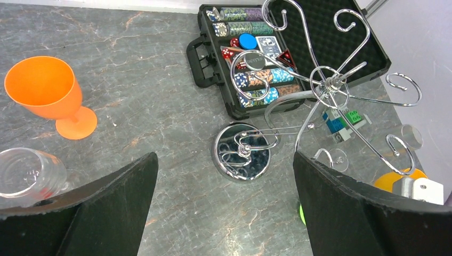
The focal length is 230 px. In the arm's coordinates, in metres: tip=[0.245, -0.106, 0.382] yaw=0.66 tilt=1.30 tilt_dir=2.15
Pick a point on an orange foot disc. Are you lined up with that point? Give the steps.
Orange foot disc: at (74, 130)
Spot straight below the gripper: (179, 205)
Gap right in the picture ≈ -0.223 m
Gap up in the picture ≈ 0.140 m
Picture right, in the arm's axes = (cos(yaw), sin(yaw)) = (cos(0.66), sin(0.66)) = (0.790, 0.613)
Picture up, in the arm's axes = (-sin(yaw), cos(yaw)) = (-0.613, 0.790)
Move = gap right × picture right + gap up × picture up = -0.223 × (0.790, 0.613) + 0.140 × (-0.613, 0.790) = (-0.262, -0.026) m
Goal = tip + move = (0.245, -0.106) + (-0.262, -0.026) = (-0.017, -0.132) m
Length of the move = √((-0.262)² + (-0.026)²) = 0.263 m
Lined up (within 0.02 m)? 0.263 ≥ 0.02, so no
